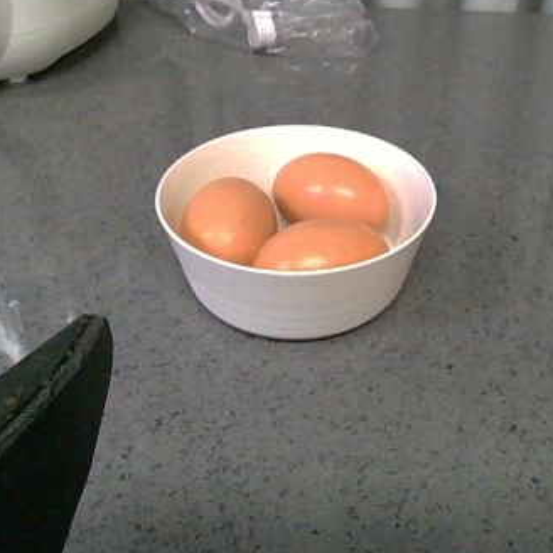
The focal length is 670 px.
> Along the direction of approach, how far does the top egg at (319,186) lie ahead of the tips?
18.8 centimetres
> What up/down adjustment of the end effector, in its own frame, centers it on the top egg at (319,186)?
8.2 centimetres down
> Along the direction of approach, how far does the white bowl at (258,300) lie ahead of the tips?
12.0 centimetres
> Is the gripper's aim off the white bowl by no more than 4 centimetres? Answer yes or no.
No
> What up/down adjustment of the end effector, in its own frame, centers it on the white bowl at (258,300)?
9.2 centimetres down
